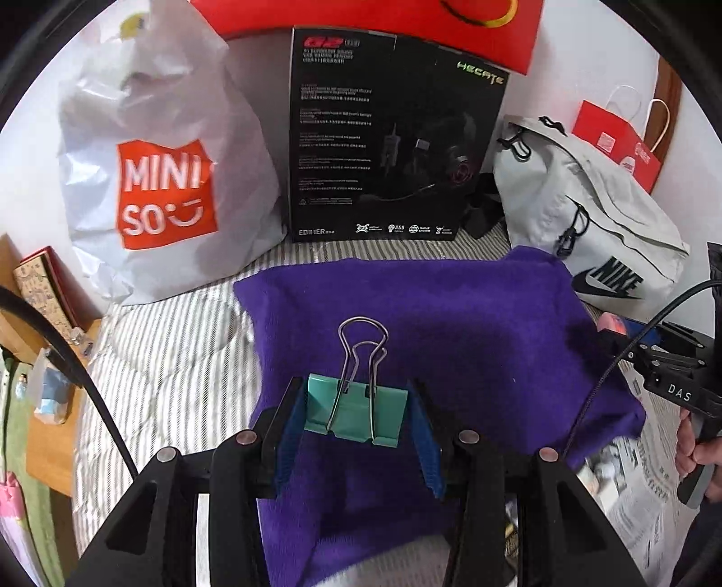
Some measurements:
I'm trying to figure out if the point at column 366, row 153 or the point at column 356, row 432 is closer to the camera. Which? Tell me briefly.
Should be the point at column 356, row 432.

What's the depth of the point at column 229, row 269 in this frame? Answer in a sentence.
I'd say 24.8 cm.

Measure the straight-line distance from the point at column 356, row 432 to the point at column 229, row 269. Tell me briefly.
About 20.9 cm apart.

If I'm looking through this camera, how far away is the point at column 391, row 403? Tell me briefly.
About 10.5 cm from the camera.

